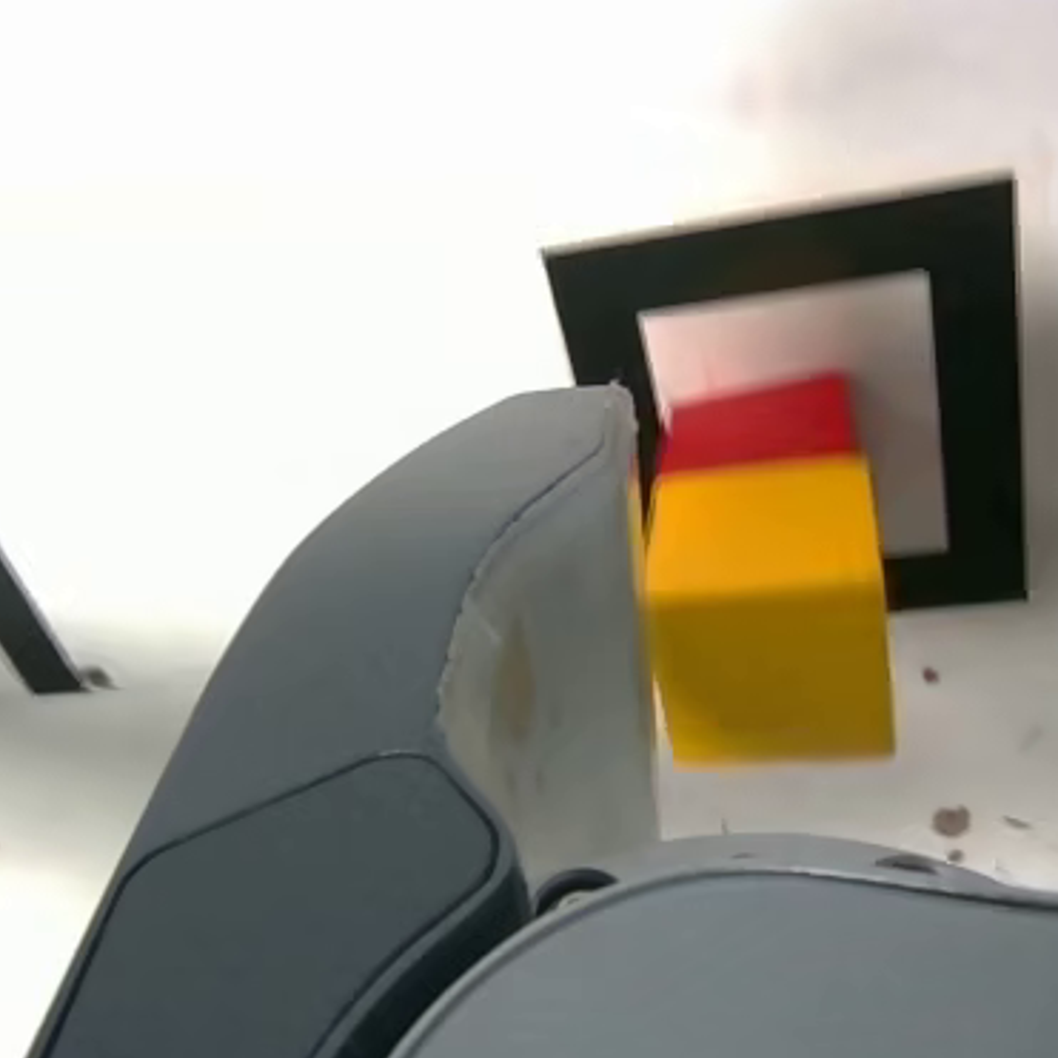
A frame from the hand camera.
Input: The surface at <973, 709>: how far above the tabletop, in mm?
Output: ~0 mm
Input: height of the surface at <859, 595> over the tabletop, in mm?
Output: ~76 mm
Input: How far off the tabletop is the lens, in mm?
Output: ~226 mm
